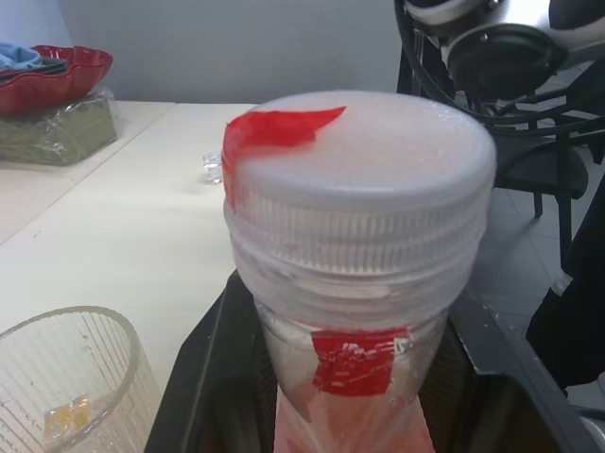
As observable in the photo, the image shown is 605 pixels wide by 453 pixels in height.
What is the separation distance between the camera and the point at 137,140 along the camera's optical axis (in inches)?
21.33

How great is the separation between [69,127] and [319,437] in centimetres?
52.3

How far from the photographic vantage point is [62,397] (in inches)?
6.77

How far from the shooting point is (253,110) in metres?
0.066

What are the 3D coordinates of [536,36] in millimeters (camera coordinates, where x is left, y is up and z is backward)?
(-135, 111, -215)

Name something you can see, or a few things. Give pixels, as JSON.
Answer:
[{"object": "cap", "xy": [359, 179]}]

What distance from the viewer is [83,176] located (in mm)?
452

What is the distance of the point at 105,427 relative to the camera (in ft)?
0.422

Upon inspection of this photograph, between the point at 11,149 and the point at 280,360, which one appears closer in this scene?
the point at 280,360

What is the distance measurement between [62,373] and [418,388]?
171 millimetres

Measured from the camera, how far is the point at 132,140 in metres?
0.542

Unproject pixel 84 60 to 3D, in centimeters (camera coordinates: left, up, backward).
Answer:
(32.9, 24.7, -55.1)

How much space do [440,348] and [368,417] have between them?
0.017 m

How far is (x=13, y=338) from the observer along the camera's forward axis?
155mm

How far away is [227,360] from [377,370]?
0.023 m

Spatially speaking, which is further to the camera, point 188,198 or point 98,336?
point 188,198

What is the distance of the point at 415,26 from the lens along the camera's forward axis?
0.243m
